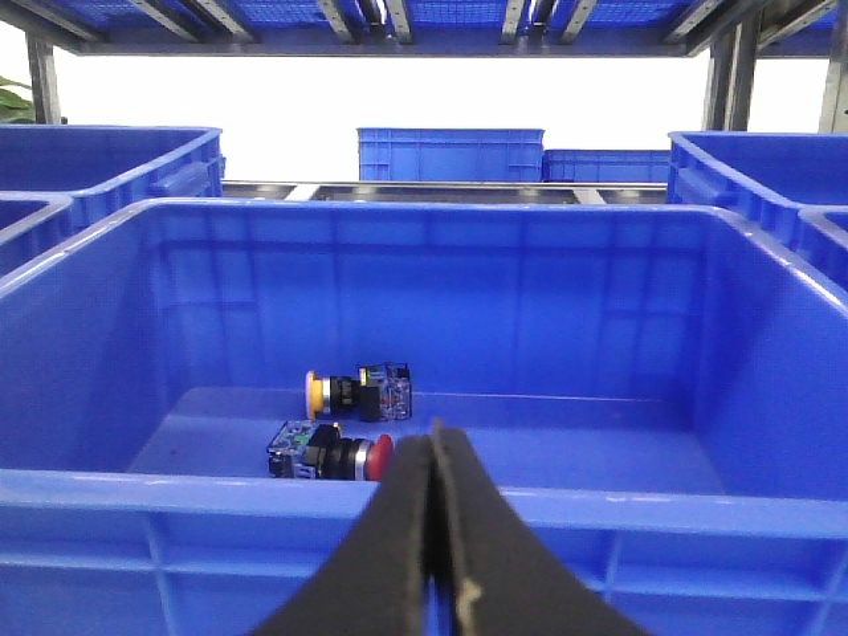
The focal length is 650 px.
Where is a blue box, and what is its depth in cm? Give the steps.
Pixel: (392, 153)
Edge pixels: (359, 155), (542, 155)
Span in the image = 542 - 359 = 183 px
True span ≈ 42.5 cm
Distance = focal length * true span / span in the image = 650 * 42.5 / 183 = 151.0 cm
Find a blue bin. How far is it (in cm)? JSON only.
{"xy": [637, 363], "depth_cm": 51.3}
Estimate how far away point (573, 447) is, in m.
0.472
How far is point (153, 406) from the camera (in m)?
0.485
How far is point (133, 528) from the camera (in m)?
0.201
